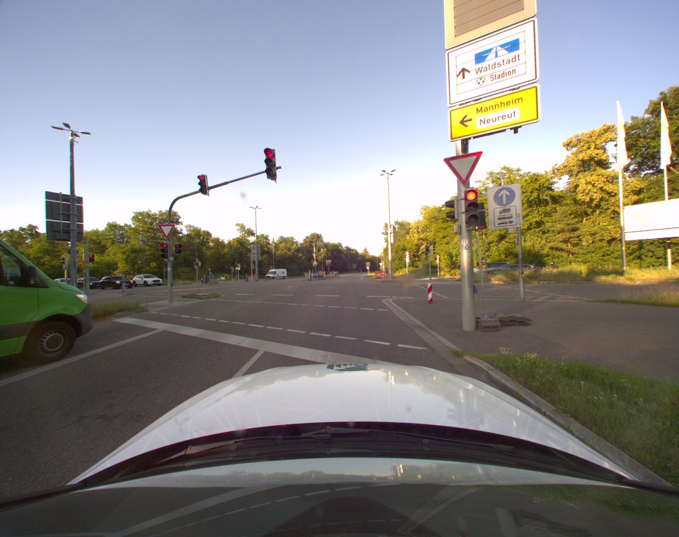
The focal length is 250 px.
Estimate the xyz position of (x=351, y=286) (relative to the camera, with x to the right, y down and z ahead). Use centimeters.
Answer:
(53, 150, 1923)

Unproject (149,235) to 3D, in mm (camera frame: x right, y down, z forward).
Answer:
(-53364, -8631, 69637)

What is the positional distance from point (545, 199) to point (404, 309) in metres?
45.2

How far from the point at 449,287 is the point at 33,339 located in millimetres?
16748

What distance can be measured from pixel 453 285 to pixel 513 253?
1029 inches

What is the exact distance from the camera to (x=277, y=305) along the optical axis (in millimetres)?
10573

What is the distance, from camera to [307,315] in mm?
8228

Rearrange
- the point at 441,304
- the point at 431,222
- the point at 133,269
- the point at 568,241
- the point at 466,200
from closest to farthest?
the point at 466,200
the point at 441,304
the point at 568,241
the point at 431,222
the point at 133,269

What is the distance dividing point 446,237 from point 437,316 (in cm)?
4728

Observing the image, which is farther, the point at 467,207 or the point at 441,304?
the point at 441,304

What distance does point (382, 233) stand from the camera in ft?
260

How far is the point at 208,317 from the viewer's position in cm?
836

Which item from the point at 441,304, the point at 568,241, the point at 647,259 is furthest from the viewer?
the point at 568,241

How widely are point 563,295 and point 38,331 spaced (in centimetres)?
1601

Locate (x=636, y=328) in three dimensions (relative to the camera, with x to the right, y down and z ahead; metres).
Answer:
(5.97, 1.24, 5.19)

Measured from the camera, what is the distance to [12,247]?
3977mm

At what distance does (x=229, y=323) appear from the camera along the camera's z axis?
7193mm

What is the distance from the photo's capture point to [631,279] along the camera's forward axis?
46.9 ft

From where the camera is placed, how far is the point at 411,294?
1335 cm

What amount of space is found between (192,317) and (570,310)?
1173 cm

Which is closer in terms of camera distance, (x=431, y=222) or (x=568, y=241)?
(x=568, y=241)

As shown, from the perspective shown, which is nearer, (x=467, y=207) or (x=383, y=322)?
(x=467, y=207)

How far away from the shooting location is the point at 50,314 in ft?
14.2
